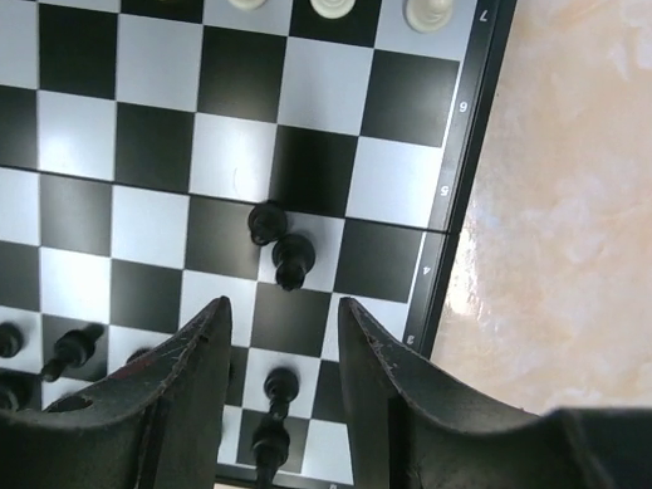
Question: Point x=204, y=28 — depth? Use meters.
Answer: ~0.176 m

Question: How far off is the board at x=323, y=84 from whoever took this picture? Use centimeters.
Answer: ~18.2 cm

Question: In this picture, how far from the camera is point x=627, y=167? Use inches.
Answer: ~8.1 in

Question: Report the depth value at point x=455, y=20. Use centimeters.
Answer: ~17.5 cm

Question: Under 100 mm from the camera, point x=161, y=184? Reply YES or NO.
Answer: NO

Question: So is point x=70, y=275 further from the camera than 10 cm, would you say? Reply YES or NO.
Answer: YES

